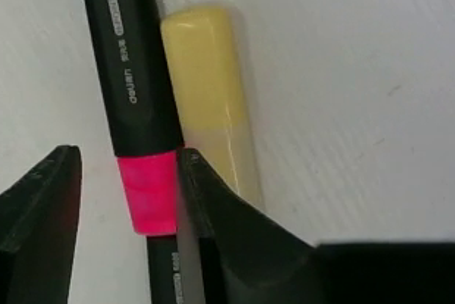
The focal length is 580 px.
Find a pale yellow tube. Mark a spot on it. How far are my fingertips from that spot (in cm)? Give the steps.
Where the fingertips would meet: at (125, 162), depth: about 14.9 cm
Pale yellow tube: at (200, 50), depth: about 19.6 cm
Ahead = object depth - fingertip depth = 19.6 - 14.9 = 4.7 cm
Right of the fingertips: about 2.4 cm
Down from the fingertips: about -3.3 cm
Total distance = sqrt(ahead^2 + right^2 + down^2) = sqrt(4.7^2 + 2.4^2 + (-3.3)^2) = 6.2 cm
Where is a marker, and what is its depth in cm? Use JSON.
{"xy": [122, 11], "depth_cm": 20.1}
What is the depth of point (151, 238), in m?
0.227
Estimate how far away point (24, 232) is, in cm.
9.0
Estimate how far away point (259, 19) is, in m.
0.202
